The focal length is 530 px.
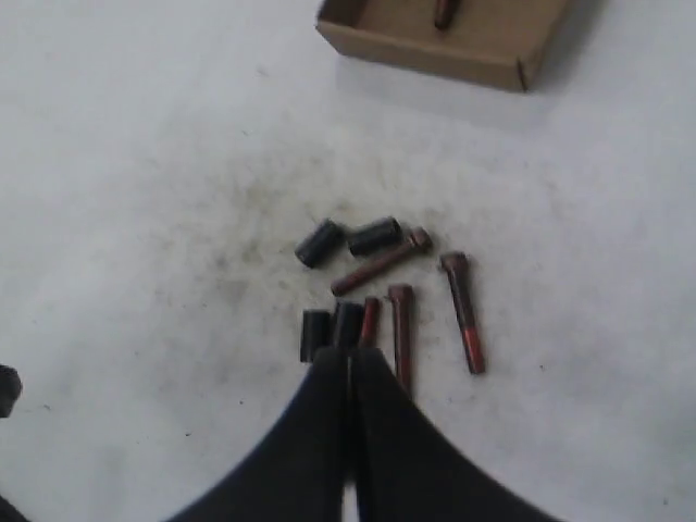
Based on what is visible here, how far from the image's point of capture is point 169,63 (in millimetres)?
475

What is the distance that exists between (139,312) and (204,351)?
0.072m

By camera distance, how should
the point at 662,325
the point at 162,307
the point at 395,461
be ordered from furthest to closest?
1. the point at 162,307
2. the point at 662,325
3. the point at 395,461

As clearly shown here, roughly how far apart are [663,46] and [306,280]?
263 millimetres

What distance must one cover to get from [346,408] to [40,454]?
0.430m

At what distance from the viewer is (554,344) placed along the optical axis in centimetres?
29.8

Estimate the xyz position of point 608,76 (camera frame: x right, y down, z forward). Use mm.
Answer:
(156, -97, 324)

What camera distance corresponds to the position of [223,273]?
39.7 cm

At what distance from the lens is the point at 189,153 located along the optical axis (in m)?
0.439

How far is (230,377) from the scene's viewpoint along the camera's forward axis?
1.221 ft

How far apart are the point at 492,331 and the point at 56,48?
51.0 centimetres

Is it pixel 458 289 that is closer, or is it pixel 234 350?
pixel 458 289

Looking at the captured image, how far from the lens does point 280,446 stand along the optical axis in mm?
77

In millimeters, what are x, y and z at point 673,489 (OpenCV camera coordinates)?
(157, 123, 260)

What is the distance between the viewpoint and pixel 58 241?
0.473m

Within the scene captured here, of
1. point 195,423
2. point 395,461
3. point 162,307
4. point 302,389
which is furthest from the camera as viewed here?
point 162,307

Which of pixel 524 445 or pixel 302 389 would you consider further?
pixel 524 445

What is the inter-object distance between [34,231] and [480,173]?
0.400 m

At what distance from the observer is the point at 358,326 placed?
0.336 m

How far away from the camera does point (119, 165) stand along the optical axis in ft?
1.532

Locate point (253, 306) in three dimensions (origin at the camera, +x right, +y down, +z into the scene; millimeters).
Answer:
(-68, 49, 380)

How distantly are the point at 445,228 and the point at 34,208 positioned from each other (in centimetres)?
38.6

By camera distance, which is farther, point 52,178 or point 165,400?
point 52,178
